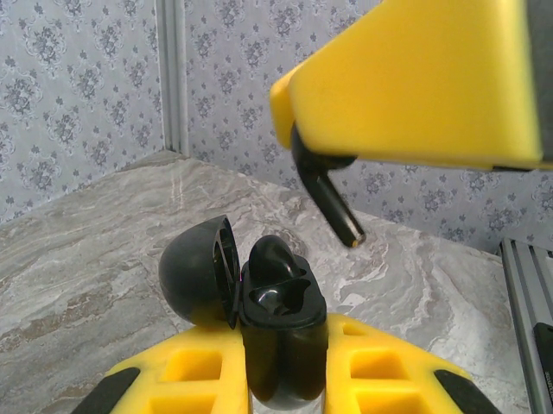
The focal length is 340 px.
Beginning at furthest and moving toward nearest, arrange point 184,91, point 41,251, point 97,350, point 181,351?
point 184,91, point 41,251, point 97,350, point 181,351

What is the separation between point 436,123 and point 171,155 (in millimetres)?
756

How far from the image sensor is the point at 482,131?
0.052 metres

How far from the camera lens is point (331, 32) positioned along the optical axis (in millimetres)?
591

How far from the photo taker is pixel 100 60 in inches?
23.29

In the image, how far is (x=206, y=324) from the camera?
0.076 metres

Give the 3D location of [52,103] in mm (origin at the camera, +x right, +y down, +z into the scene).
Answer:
(-364, -167, 535)

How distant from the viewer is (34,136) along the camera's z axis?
1.725 feet

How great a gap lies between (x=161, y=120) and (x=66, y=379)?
1.939ft

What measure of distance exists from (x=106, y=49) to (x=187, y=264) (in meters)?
0.665

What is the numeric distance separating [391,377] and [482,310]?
1.566ft

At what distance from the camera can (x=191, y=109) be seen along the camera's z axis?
78.2 cm

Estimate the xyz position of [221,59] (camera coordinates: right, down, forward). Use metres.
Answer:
(-0.122, -0.305, 0.697)

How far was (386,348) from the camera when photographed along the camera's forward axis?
68 mm

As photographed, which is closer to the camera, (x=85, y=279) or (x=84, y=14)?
(x=85, y=279)

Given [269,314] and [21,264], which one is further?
[21,264]

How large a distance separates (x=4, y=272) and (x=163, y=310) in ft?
0.687

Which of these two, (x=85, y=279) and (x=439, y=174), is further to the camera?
(x=439, y=174)

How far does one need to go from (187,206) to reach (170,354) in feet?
1.770

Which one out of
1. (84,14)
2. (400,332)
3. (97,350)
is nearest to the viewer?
(97,350)

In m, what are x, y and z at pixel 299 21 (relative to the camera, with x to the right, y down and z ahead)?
(0.034, -0.334, 0.605)

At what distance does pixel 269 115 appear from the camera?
70.9cm

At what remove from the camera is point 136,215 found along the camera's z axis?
550 millimetres
